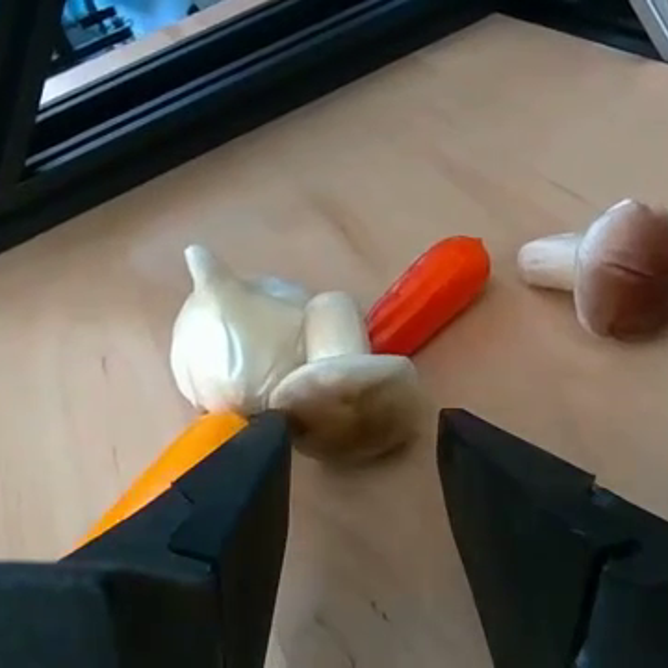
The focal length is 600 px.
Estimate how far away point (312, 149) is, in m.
0.216
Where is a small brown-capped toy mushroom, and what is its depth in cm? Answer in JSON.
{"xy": [626, 266], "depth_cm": 11.2}
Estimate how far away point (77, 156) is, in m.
0.217
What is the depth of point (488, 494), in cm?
8.5
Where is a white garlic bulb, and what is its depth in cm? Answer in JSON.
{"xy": [238, 349], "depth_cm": 12.4}
